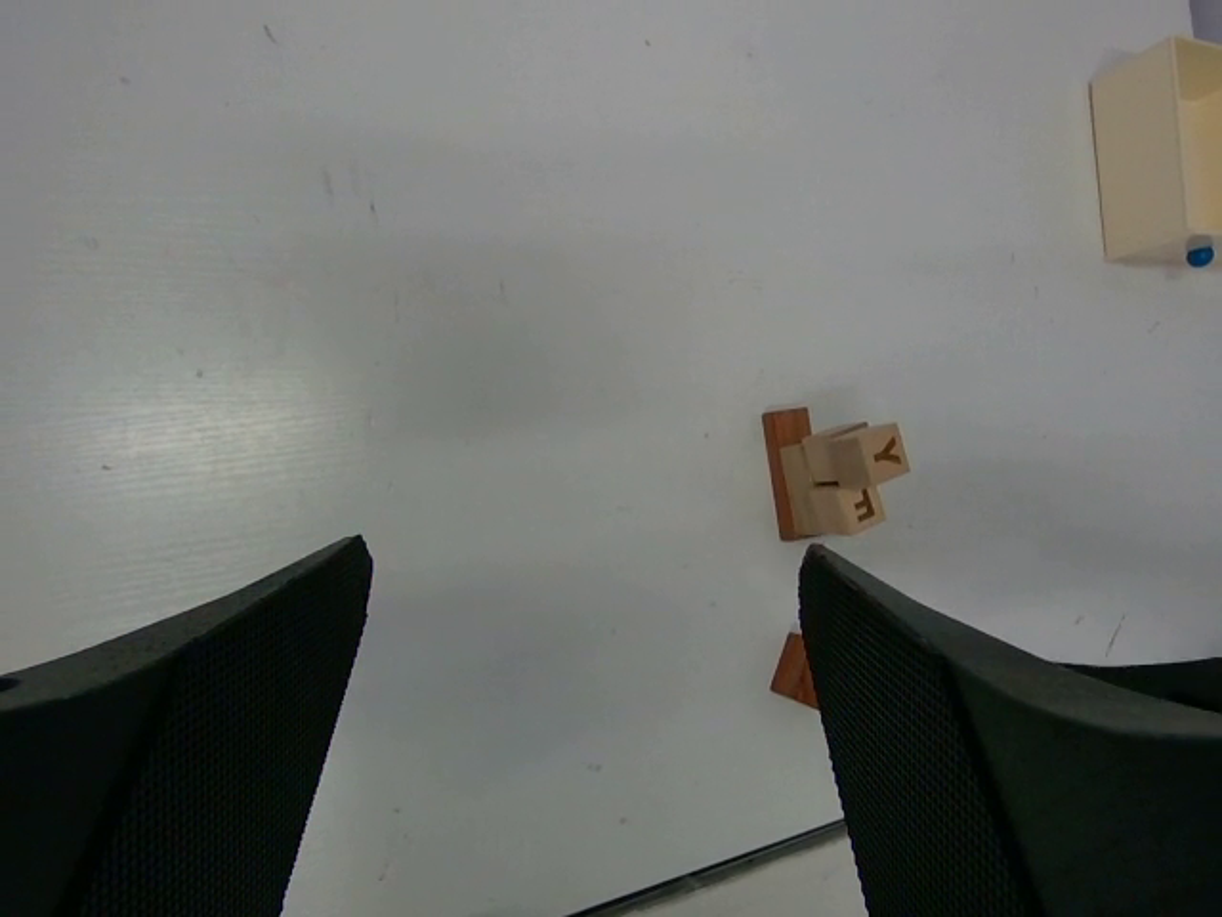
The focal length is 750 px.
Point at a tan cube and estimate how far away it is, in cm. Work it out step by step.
Position in the image: (867, 457)
Opposite edges: (830, 468), (904, 447)
Span in pixels = sqrt((904 - 830)^2 + (468 - 447)^2) = 77 px
Physical span ≈ 4.3 cm
Depth = focal length * physical span / span in pixels = 750 * 4.3 / 77 = 41.9 cm
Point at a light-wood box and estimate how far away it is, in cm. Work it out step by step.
Position in the image: (1156, 106)
Opposite edges: (1156, 46), (1156, 260)
Span in pixels = 260 - 46 = 214 px
Physical span ≈ 17.4 cm
Depth = focal length * physical span / span in pixels = 750 * 17.4 / 214 = 61.0 cm
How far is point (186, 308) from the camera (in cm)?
39.6
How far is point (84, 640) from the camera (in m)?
0.371
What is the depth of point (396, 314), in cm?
43.5
